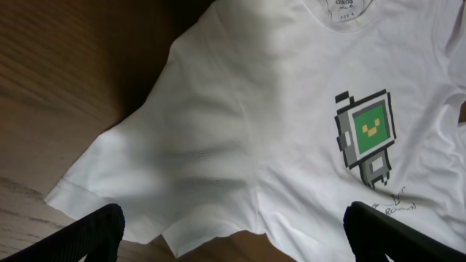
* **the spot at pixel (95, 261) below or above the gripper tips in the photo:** Below
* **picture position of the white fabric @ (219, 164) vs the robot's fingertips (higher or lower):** Higher
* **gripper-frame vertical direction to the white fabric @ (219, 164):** Down
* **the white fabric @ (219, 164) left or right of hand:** Left
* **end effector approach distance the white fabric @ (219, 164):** 5.2 inches
